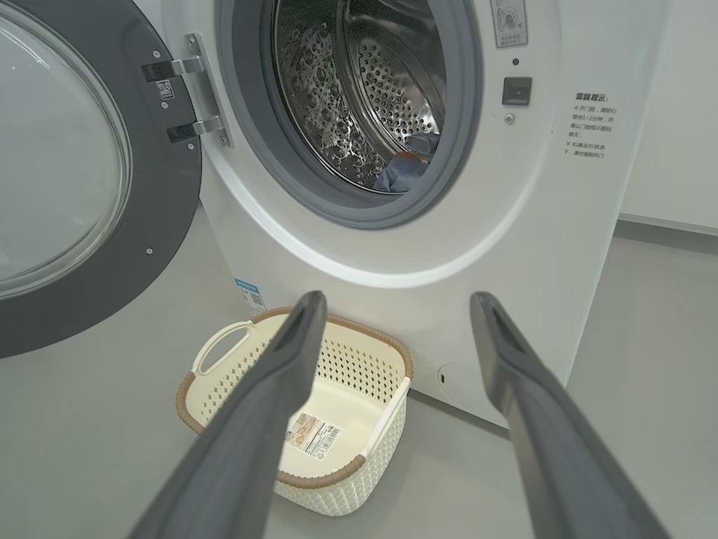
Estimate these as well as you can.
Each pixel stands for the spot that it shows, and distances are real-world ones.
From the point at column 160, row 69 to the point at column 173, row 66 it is 17 mm.
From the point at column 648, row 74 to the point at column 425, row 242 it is 248 mm.
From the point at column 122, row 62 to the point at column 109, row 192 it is 143 mm.
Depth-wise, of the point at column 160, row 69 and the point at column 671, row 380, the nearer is the point at column 160, row 69.
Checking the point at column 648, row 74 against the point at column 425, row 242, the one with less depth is the point at column 648, row 74.
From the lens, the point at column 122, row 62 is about 431 mm away.
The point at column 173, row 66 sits 471 mm from the camera.
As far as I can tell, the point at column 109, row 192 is 448 mm from the camera.
